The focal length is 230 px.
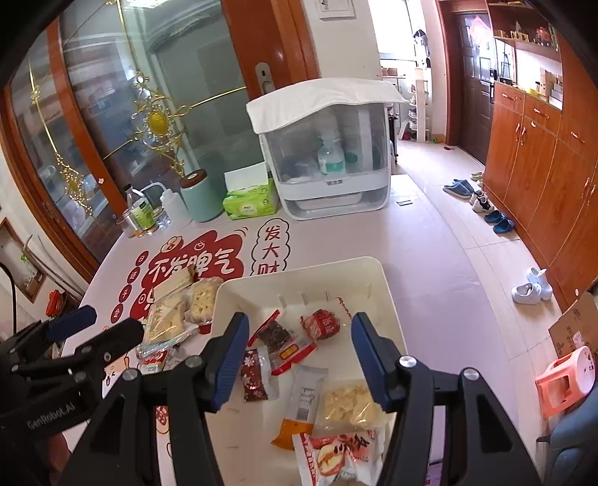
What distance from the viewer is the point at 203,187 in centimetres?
56.8

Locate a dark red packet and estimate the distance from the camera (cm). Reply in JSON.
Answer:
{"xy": [254, 376], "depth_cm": 29.4}

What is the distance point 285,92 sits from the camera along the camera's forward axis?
1.133 feet

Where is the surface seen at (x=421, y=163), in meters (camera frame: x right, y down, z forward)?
(1.275, -0.979, 2.010)

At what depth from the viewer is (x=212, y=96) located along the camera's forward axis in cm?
47.4

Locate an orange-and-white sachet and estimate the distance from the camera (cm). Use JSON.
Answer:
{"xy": [301, 408], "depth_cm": 25.2}

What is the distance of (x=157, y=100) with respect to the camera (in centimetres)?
44.8

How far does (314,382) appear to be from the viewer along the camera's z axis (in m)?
0.277

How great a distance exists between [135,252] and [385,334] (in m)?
0.772

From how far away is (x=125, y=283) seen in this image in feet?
1.752

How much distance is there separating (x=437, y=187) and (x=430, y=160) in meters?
0.584

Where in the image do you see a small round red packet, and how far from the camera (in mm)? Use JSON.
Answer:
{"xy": [323, 323], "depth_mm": 319}

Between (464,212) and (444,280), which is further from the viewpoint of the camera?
(464,212)

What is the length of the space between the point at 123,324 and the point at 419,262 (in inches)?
17.38

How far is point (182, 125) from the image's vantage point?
0.524 meters

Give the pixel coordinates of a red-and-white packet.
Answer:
(336,456)

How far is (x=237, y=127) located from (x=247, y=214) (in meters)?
0.255

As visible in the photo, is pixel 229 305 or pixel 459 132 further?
pixel 459 132

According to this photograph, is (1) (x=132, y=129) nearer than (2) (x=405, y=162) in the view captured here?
Yes

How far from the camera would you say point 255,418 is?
10.40 inches

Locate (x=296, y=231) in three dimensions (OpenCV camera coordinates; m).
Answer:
(-0.007, -0.059, 0.519)
